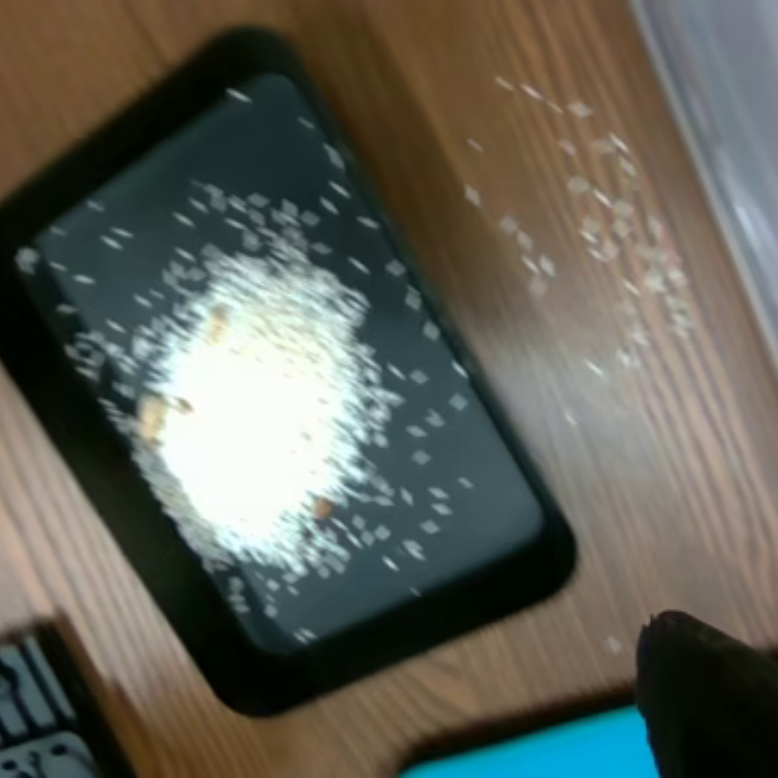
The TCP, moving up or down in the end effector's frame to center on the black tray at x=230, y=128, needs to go 0.039 meters up.
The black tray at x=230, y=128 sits 0.273 meters from the gripper's fingertips.
